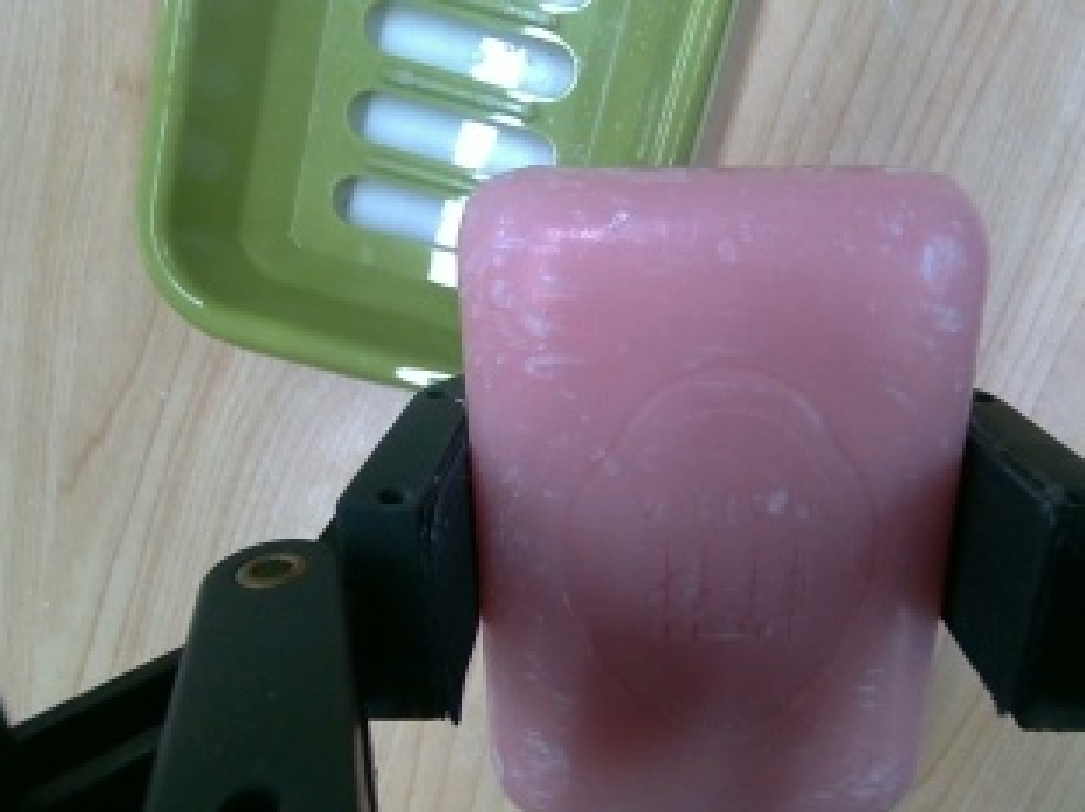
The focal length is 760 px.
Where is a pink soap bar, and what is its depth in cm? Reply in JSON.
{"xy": [722, 316], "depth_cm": 6.6}
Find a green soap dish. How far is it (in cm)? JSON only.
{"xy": [341, 110], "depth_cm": 15.3}
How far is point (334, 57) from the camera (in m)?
0.15
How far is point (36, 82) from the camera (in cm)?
16.4
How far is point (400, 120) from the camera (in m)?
0.15
